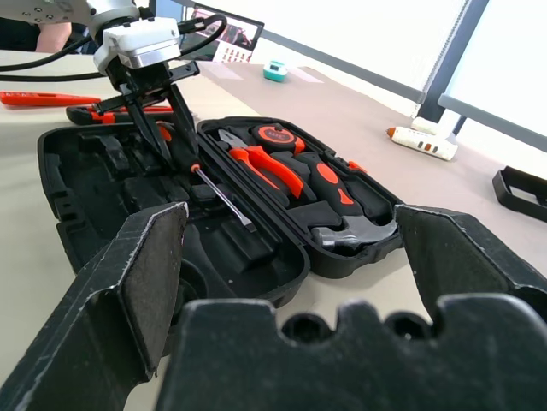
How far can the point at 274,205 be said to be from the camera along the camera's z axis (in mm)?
285

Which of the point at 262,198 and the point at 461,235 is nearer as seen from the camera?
the point at 461,235

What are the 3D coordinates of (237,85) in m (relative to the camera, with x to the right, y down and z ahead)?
(-0.064, -0.227, 0.653)

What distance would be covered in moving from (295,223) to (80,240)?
153mm

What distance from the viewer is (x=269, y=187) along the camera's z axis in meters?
0.308

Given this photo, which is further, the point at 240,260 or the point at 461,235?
the point at 240,260

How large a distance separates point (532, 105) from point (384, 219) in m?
0.685

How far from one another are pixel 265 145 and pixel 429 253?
0.321 m

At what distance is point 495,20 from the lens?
0.775m

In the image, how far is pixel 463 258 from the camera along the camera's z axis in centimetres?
6.9

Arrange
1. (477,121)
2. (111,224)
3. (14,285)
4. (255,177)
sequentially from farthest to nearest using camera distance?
(477,121)
(255,177)
(111,224)
(14,285)

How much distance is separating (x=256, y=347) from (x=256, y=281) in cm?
19.0

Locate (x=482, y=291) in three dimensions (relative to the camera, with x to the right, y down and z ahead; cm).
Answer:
(4.0, 1.7, 6.3)

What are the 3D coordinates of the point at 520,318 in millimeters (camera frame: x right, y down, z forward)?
(36, 17, 48)

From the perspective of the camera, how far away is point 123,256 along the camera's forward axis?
64mm

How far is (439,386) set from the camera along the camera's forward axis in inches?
1.57

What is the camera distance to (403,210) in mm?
99

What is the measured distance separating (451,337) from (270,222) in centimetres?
22.5

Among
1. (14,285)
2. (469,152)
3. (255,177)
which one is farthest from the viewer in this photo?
(469,152)

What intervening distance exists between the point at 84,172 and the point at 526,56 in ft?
3.014

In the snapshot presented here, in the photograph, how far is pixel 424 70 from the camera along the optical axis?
87.4 centimetres

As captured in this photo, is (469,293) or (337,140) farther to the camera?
(337,140)

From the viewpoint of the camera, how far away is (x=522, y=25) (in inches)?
29.39
